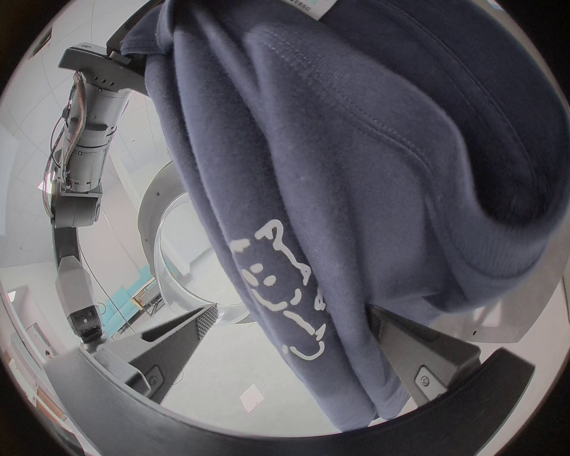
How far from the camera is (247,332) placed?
2.296ft

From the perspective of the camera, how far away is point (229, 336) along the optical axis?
727 mm

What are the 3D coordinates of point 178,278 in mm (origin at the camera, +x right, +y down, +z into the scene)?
(-265, 127, 323)

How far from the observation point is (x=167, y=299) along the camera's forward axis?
26.0 cm

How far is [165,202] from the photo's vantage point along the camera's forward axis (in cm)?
28.6

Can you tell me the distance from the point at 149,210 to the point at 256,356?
2.201 feet

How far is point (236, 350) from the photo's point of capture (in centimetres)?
60.7

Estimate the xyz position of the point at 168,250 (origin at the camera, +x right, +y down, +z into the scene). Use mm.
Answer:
(-269, 52, 300)

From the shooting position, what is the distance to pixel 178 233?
296 mm

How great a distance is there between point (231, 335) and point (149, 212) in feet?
2.58

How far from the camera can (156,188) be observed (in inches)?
10.92

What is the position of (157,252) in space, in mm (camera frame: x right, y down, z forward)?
(-282, 55, 276)

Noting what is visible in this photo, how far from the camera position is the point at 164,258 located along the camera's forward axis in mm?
305

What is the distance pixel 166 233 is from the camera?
0.957 feet
